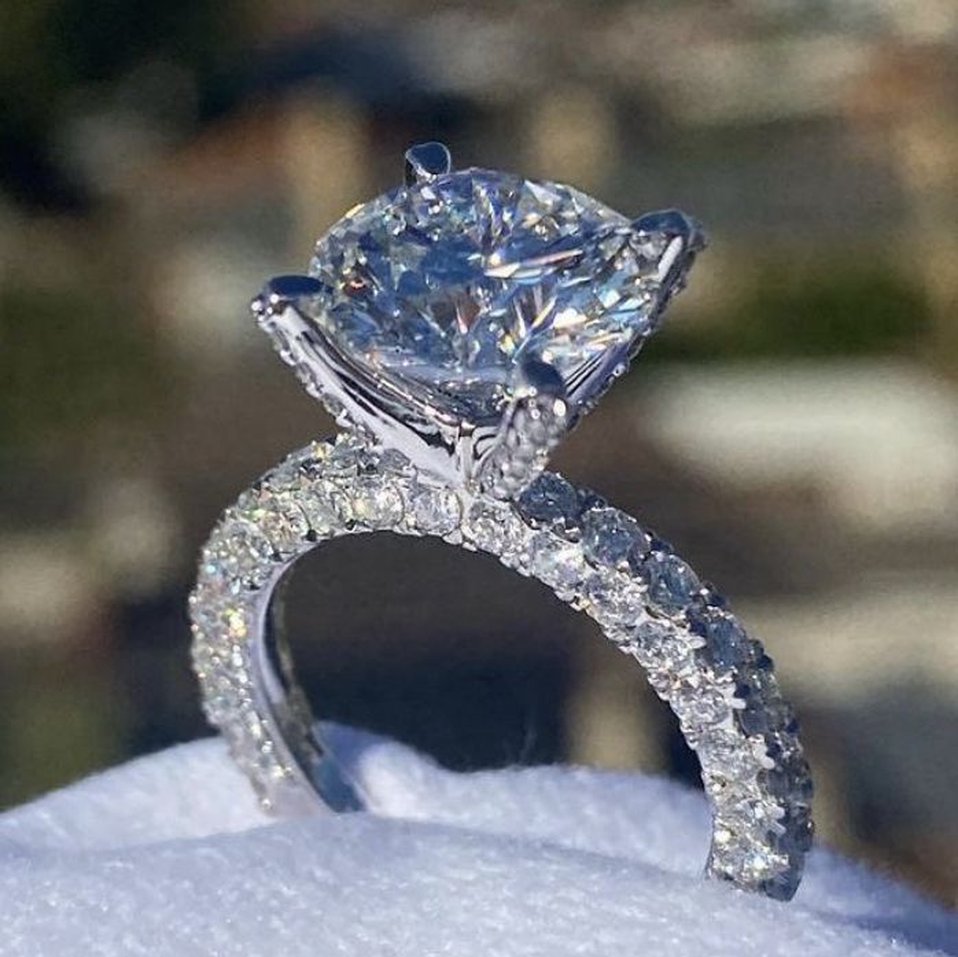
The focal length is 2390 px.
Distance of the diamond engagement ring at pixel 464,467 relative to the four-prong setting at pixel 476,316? About 0.005 meters, straight-line.
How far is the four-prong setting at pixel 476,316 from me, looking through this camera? 0.075 meters, roughly.
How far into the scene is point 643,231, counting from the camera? Close to 0.074 meters.
